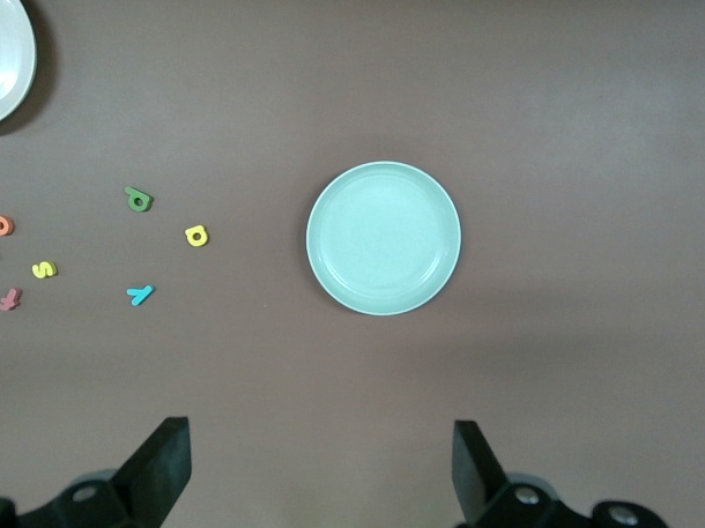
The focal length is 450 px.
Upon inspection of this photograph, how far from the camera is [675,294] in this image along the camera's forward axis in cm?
62.7

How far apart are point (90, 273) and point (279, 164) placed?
0.288m

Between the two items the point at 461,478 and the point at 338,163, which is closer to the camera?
the point at 461,478

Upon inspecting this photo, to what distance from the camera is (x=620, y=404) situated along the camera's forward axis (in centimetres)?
65.0

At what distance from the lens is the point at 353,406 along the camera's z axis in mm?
635

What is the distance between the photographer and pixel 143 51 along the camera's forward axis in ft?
1.789

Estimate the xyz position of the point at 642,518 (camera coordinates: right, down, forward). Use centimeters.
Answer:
(6.1, 5.4, 9.3)

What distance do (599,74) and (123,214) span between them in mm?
642

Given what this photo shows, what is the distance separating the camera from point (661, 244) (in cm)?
61.4

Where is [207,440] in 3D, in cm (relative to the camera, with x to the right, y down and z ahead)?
(-20.7, 25.3, 63.5)

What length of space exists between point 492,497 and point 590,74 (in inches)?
24.26

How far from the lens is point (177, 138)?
0.564 m

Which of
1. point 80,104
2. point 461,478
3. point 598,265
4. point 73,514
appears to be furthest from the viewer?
point 598,265

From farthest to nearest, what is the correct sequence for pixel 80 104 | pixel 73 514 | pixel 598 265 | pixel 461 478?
pixel 598 265
pixel 80 104
pixel 461 478
pixel 73 514

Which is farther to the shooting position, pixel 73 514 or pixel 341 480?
pixel 341 480

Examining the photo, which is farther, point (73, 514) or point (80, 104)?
point (80, 104)

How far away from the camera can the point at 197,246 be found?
0.588 m

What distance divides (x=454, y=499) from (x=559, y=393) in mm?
224

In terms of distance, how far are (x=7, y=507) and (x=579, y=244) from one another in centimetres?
64.1

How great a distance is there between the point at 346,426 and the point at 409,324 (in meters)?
0.176

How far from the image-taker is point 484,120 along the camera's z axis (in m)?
0.577

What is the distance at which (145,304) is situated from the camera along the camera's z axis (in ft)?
1.963

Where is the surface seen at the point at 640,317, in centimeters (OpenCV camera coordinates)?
(41.2, 7.6, 63.0)
